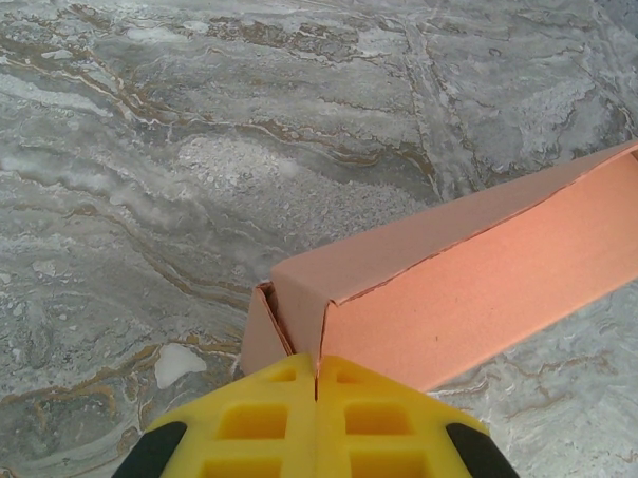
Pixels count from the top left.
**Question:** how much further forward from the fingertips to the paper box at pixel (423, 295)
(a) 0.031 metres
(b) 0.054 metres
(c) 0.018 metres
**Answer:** a

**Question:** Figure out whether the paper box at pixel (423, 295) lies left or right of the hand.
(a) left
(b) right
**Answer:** b

